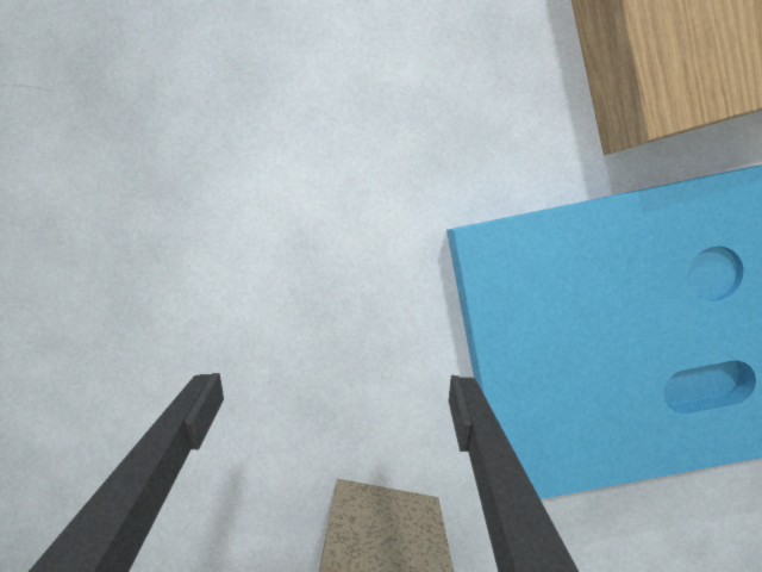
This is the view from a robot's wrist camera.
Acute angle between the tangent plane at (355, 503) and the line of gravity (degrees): 0
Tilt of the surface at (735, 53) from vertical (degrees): 90
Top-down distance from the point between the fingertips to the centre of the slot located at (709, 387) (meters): 0.165
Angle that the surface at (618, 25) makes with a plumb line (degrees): 0
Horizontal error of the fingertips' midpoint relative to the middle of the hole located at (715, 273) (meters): 0.161
